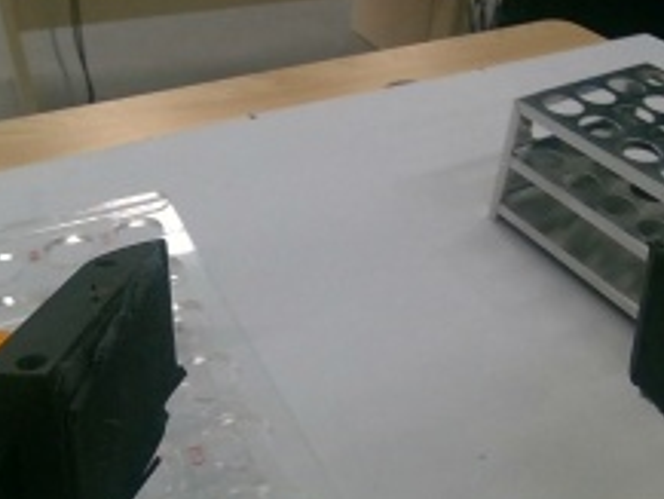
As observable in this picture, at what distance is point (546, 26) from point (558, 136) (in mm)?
407

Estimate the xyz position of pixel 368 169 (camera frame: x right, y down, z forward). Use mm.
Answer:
(22, -48, 408)

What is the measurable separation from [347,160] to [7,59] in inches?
82.29

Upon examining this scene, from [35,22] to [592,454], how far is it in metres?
1.512

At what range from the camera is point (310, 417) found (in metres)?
0.262

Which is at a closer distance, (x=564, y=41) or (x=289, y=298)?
(x=289, y=298)

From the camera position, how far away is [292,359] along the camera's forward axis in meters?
0.285

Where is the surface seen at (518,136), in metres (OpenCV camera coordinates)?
(0.095, -0.058, 0.341)

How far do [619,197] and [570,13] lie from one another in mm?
1271

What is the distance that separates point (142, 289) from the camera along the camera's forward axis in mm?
86

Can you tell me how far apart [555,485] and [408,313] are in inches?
3.97

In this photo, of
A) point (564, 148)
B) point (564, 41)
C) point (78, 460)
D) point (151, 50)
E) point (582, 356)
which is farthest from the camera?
point (151, 50)

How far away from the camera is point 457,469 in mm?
247

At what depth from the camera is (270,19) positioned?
2395mm

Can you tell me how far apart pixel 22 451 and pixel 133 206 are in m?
0.189

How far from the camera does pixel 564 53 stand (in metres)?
0.563

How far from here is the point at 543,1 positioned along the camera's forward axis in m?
1.435

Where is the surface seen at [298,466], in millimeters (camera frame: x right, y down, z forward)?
(-8, 55, 166)

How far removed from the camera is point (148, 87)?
193.5cm

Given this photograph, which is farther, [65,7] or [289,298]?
[65,7]

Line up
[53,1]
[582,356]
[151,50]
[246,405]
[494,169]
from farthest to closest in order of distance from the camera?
[151,50], [53,1], [494,169], [582,356], [246,405]

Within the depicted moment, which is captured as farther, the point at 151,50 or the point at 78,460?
the point at 151,50

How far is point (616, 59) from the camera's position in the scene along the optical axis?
558 mm
